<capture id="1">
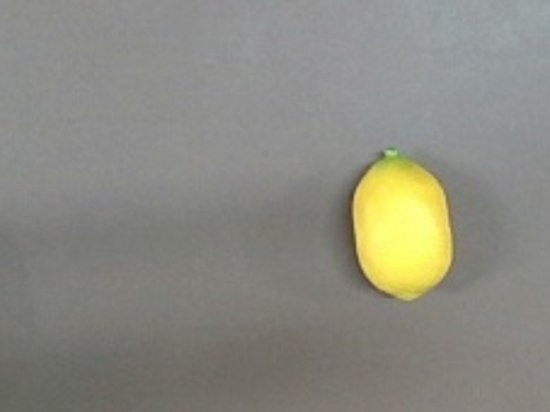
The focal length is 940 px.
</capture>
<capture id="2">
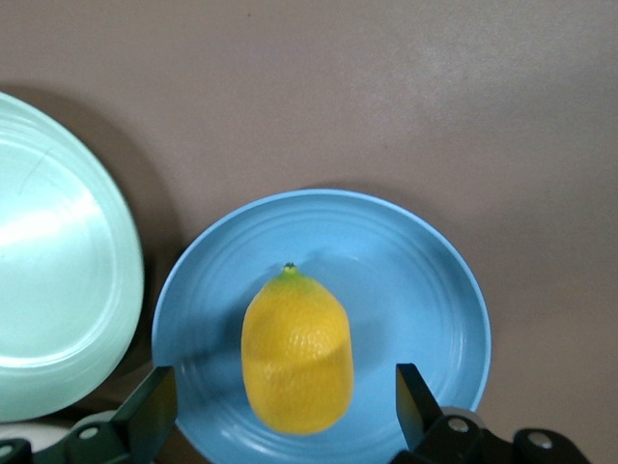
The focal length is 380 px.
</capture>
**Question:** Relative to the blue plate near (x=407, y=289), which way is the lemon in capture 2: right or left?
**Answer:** left

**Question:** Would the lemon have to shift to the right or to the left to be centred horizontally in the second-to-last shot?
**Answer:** left

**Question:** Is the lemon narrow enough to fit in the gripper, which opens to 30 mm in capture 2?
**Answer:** no

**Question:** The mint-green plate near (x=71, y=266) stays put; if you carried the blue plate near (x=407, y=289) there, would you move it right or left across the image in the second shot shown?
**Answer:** left

